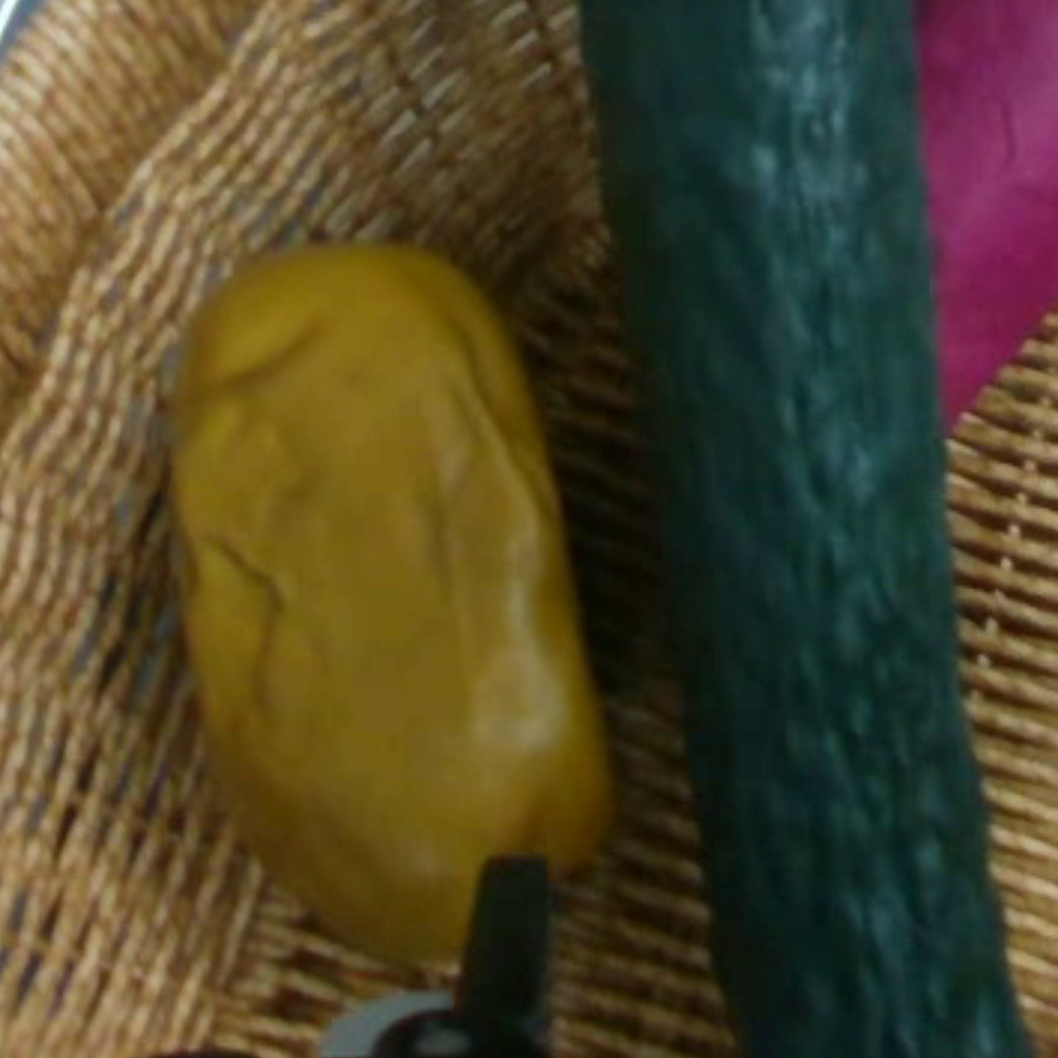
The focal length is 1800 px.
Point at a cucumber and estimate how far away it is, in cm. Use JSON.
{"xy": [808, 560], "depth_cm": 19.5}
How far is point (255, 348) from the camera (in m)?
0.230
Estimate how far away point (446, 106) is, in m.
0.264
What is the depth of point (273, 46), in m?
0.253
